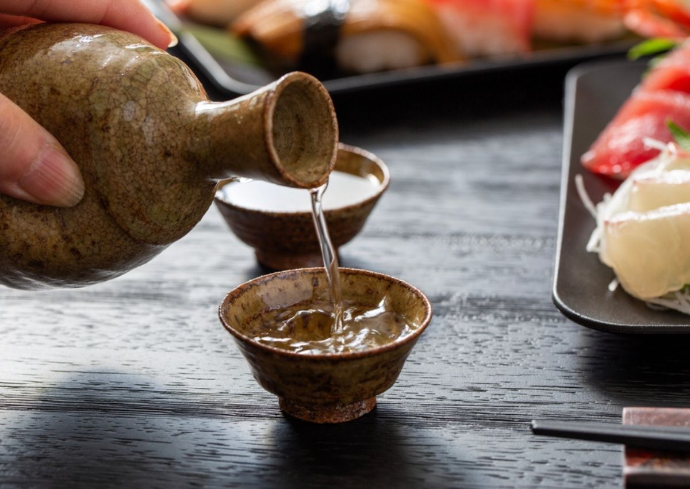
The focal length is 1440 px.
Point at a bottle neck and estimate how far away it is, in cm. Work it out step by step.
Pixel: (269, 134)
Edges: (189, 144), (337, 127)
Size in pixels = √((337 - 189)² + (144 - 127)²) = 149 px
Actual size ≈ 4.3 cm
Distance = focal length · actual size / size in pixels = 1440 · 4.3 / 149 = 41.6 cm
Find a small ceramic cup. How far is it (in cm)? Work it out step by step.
Pixel: (324, 371)
Edges: (223, 324), (411, 348)
Size in pixels = √((411 - 223)² + (348 - 324)²) = 190 px
Actual size ≈ 5.6 cm
Distance = focal length · actual size / size in pixels = 1440 · 5.6 / 190 = 42.4 cm
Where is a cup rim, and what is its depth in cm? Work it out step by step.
Pixel: (330, 355)
Edges: (218, 316), (429, 319)
Size in pixels = √((429 - 218)² + (319 - 316)²) = 211 px
Actual size ≈ 6.1 cm
Distance = focal length · actual size / size in pixels = 1440 · 6.1 / 211 = 41.6 cm
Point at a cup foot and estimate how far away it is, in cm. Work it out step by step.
Pixel: (328, 410)
Edges: (283, 410), (373, 407)
Size in pixels = √((373 - 283)² + (410 - 407)²) = 90 px
Actual size ≈ 2.7 cm
Distance = focal length · actual size / size in pixels = 1440 · 2.7 / 90 = 43.2 cm
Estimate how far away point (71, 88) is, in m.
0.416
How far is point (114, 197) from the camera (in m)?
0.417
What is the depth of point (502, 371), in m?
0.470
